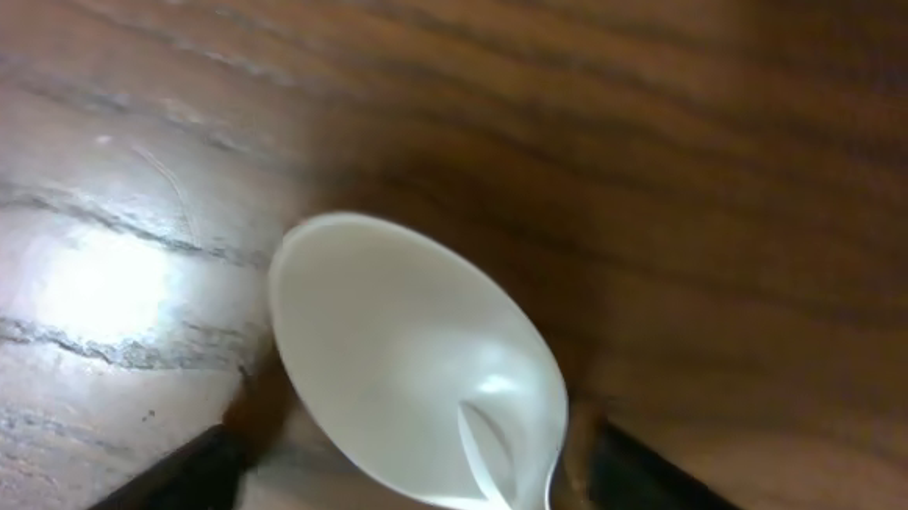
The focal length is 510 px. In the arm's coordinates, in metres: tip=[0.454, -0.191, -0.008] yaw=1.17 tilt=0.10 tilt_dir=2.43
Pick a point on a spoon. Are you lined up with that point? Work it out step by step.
Spoon: at (410, 360)
Where the gripper would land: (402, 465)
Offset right in the image ≈ 0.000 m
Offset up in the image ≈ 0.025 m
Image right, in the arm's axes = (cos(yaw), sin(yaw)) = (cos(1.17), sin(1.17)) = (0.390, 0.921)
Image up, in the arm's axes = (-sin(yaw), cos(yaw)) = (-0.921, 0.390)
Move = offset right × image right + offset up × image up = 0.000 × (0.390, 0.921) + 0.025 × (-0.921, 0.390) = (-0.023, 0.010) m
Target = tip + move = (0.454, -0.191) + (-0.023, 0.010) = (0.431, -0.181) m
Distance to move = √((-0.023)² + 0.010²) = 0.025 m
Lined up (within 0.02 m)? 0.025 ≥ 0.02, so no
